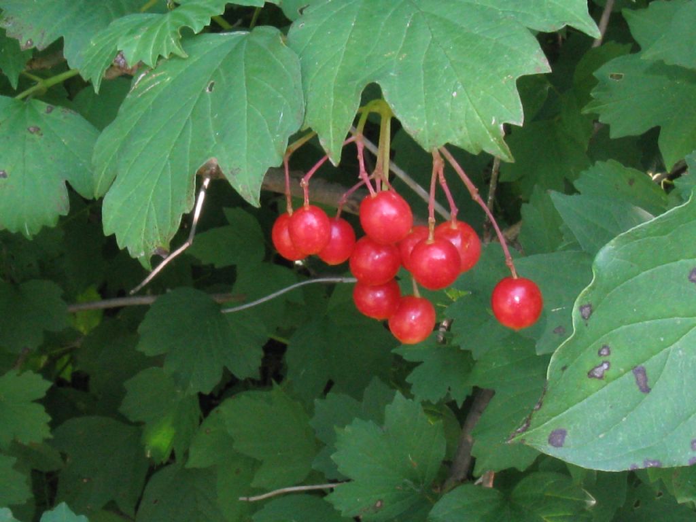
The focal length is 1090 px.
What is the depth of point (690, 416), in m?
0.158
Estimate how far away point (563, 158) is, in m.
0.296
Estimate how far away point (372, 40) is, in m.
0.190
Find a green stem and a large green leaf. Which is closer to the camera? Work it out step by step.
Green stem: at (47, 83), depth ~ 24.4 cm
Large green leaf: at (196, 132), depth ~ 19.5 cm
Depths: 19.5 < 24.4
Answer: large green leaf
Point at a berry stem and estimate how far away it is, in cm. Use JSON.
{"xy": [483, 205], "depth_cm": 19.4}
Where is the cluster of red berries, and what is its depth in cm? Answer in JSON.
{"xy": [393, 254], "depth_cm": 21.0}
